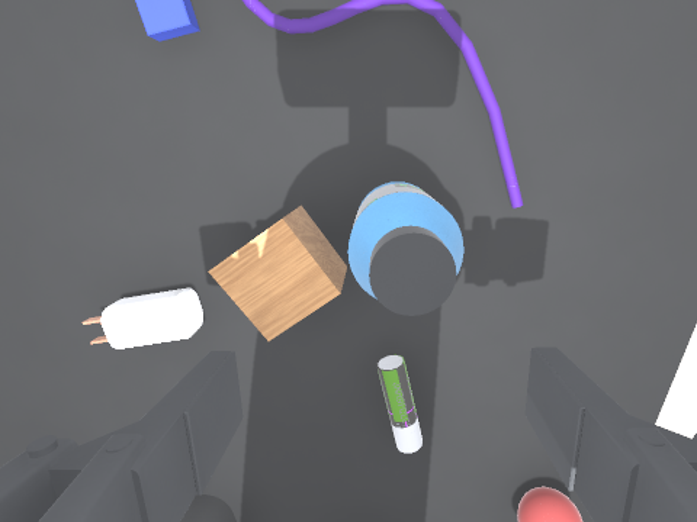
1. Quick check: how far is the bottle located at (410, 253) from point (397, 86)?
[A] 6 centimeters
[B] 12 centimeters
[B]
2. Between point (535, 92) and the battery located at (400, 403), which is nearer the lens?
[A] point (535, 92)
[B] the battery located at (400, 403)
[A]
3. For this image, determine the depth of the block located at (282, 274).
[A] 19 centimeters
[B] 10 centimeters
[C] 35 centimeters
[A]
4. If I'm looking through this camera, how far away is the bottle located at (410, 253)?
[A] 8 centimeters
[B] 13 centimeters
[B]
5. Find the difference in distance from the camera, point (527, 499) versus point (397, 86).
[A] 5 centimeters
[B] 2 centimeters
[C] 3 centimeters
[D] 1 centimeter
[A]
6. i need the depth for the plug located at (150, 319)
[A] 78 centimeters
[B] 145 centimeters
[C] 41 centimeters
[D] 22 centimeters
[D]
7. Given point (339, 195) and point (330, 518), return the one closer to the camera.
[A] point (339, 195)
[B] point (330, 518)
[A]
